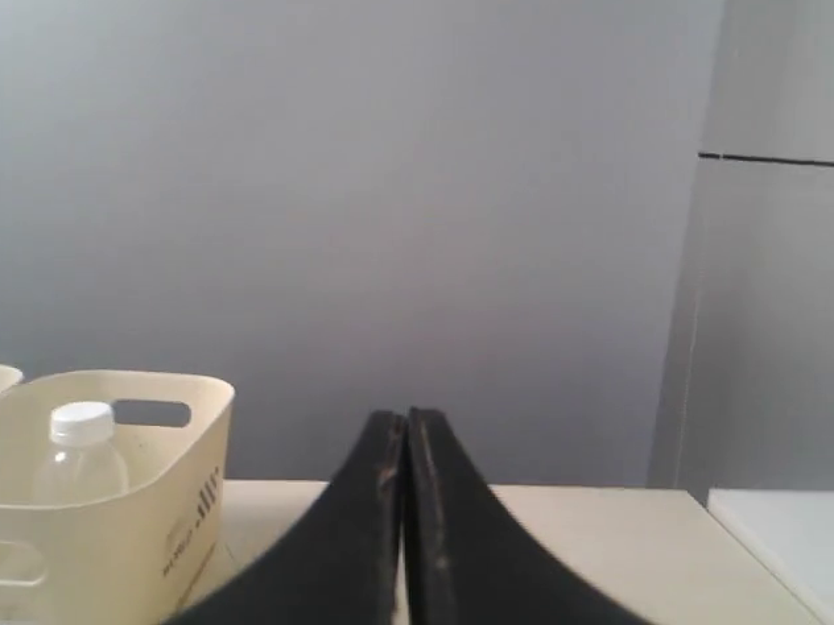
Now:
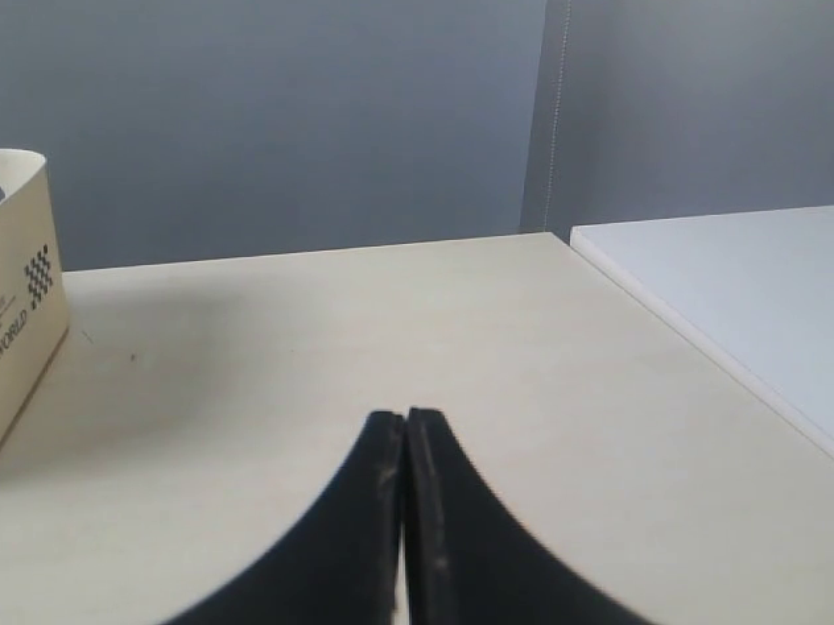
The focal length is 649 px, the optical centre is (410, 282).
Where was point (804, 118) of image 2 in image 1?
out of view
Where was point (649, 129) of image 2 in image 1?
[786, 385]
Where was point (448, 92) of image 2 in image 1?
[574, 330]
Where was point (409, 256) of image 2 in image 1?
[534, 500]
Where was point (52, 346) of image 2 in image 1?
[202, 562]
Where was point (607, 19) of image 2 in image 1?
[735, 276]
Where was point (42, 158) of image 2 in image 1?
[231, 390]
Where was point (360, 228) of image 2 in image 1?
[480, 452]
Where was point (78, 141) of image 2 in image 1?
[241, 353]
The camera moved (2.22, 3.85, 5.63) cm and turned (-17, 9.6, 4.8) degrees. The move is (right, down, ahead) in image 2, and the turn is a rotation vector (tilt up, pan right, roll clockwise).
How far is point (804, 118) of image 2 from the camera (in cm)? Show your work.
Match in image 1: out of view, so can't triangulate
Depth ≈ 80.4 cm
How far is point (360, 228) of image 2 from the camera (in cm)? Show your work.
Match in image 1: (480, 452)
Lens distortion: small
Corrected for the turn = (480, 452) rotated by (17, -9.6, -4.8) degrees = (375, 253)
Disparity in y = 253 − 228 = 25 px
Pixels from centre = 253 − 282 = -29 px
Depth = (focal length × move down − pixels from centre × move ahead) / disparity = (649 × 3.85 − (-29) × 5.63) / 25 = (2498.65 − (-163.27)) / 25 = 2661.92 / 25 = 106.5 cm
